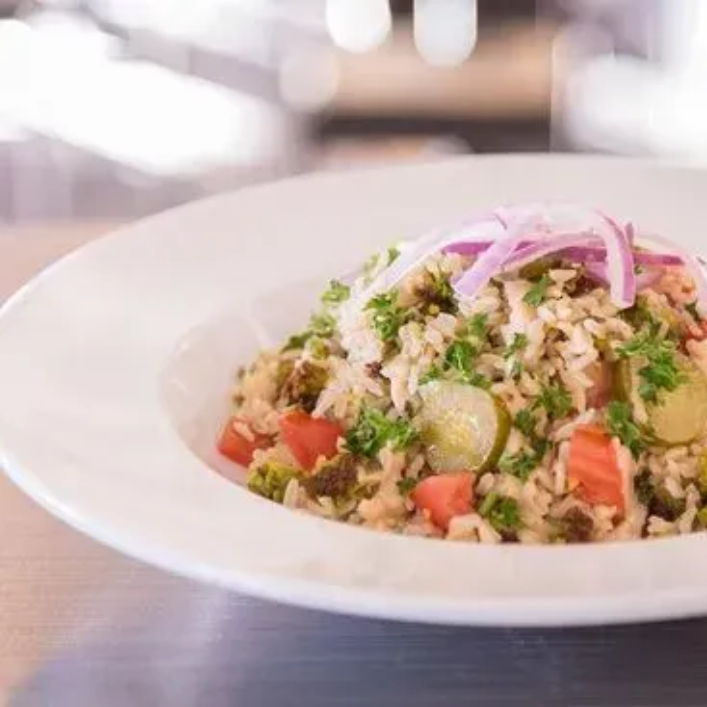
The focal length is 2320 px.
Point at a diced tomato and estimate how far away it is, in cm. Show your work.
Position in the image: (596, 467)
Edges: (580, 426), (611, 505)
Apparent size = √((611 − 580)² + (505 − 426)²) = 85 px
Real size ≈ 2.1 cm
Distance from the camera = focal length × real size / apparent size = 2320 × 2.1 / 85 = 57.3 cm
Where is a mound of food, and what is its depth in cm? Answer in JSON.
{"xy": [530, 392], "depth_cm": 57.9}
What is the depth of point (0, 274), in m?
0.723
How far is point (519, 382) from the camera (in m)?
0.581
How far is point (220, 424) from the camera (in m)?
0.624
